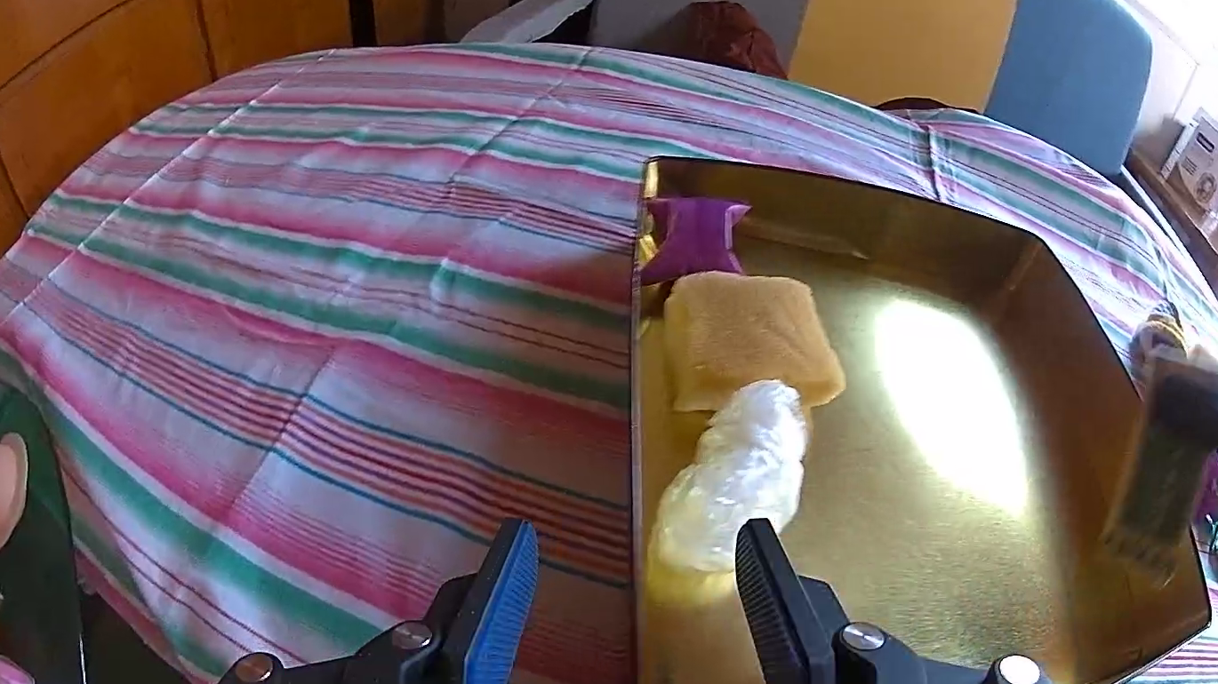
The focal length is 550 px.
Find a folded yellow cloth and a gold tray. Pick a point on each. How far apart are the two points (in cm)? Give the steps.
Folded yellow cloth: pixel (750, 338), depth ≈ 21.3 cm
Gold tray: pixel (1046, 298), depth ≈ 27.9 cm
Offset across the image ≈ 22.5 cm
Depth offset = 27.9 − 21.3 = 6.6 cm
Distance = √(offset across the image² + depth offset²) = √(22.5² + 6.6²) = 23.4 cm
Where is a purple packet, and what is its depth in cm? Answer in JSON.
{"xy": [702, 235], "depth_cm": 25.5}
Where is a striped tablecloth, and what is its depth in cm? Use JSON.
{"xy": [336, 262], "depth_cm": 27.6}
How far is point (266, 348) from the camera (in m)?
0.233
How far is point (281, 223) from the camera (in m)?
0.295
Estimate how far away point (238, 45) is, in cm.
57.9
